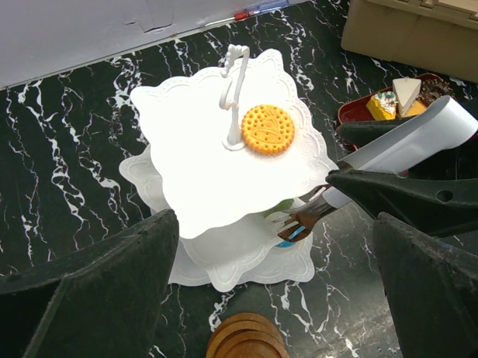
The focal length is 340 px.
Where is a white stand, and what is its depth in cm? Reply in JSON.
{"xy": [190, 141], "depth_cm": 29.3}
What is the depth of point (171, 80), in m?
0.306
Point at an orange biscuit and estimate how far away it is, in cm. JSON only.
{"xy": [267, 129], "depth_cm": 29.9}
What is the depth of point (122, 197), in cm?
52.8
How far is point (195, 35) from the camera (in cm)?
64.9
